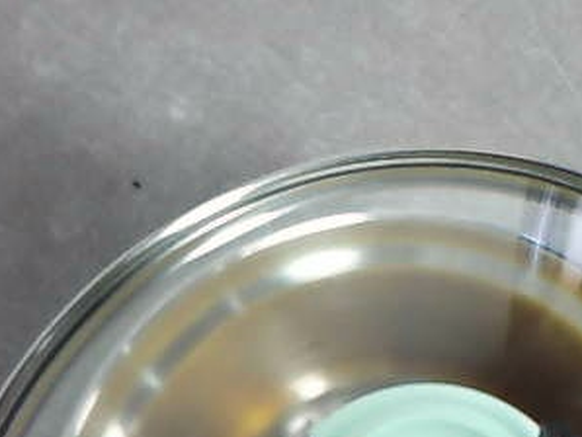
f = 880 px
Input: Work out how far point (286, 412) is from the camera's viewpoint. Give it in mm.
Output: 164 millimetres.
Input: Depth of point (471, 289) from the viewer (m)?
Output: 0.167 metres.
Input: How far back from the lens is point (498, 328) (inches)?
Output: 6.6 inches.
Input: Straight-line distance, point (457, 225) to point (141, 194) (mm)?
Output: 244 millimetres.
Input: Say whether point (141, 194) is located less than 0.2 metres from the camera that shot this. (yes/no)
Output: No.
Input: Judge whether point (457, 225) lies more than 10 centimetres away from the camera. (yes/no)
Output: Yes.
